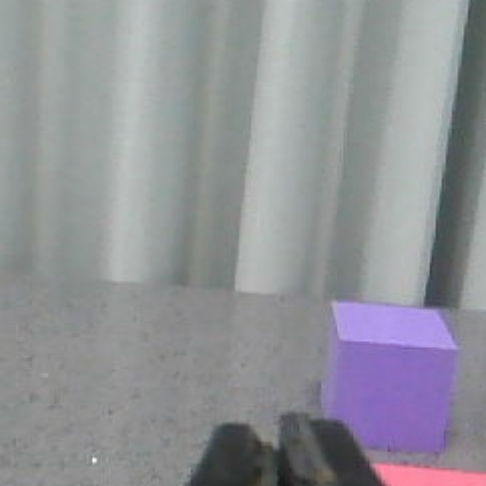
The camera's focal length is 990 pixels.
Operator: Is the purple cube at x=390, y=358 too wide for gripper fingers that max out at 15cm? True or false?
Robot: False
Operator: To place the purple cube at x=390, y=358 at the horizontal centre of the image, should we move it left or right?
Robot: Left
